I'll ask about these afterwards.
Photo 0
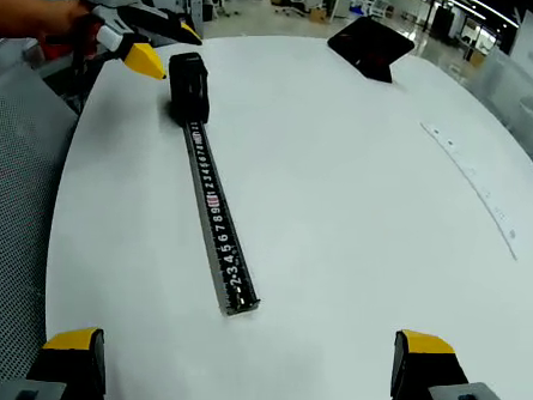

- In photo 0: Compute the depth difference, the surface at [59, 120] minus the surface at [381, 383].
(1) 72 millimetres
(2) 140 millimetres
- 2
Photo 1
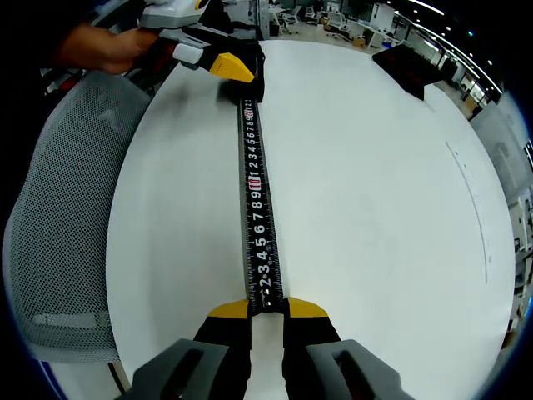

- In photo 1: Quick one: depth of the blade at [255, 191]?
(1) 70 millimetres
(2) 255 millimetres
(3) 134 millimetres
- 3
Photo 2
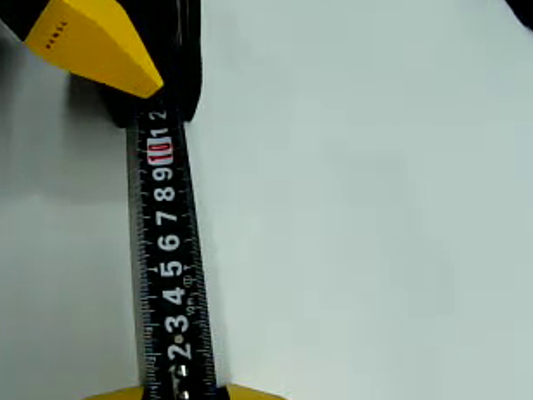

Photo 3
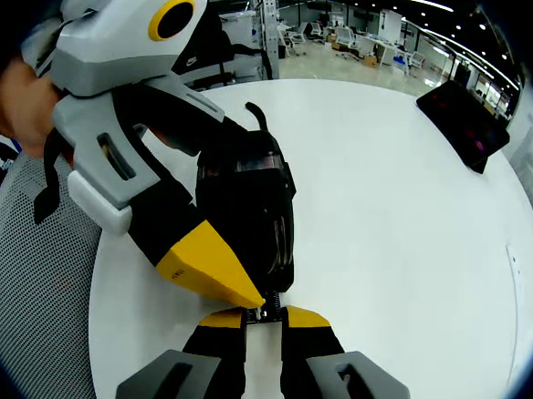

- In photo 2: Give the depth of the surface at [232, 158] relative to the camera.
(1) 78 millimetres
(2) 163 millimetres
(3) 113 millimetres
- 2
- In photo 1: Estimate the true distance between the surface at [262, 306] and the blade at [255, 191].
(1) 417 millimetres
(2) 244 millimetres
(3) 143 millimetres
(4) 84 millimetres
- 4
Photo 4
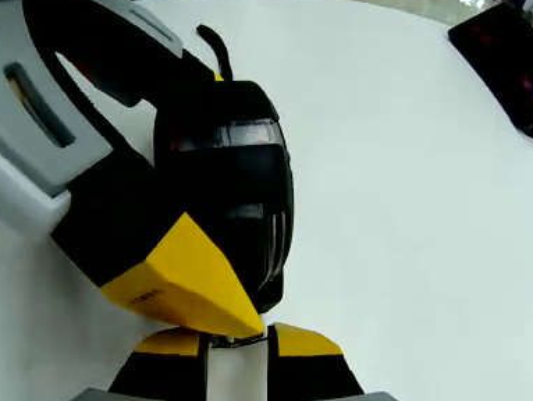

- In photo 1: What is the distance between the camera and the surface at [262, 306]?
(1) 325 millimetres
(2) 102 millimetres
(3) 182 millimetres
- 2
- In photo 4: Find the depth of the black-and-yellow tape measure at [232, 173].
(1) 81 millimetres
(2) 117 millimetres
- 1
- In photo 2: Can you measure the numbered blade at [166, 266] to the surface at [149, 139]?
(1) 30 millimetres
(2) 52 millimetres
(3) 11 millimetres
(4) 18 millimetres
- 2
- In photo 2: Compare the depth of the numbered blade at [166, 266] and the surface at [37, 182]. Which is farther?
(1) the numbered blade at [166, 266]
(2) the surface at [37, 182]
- 2
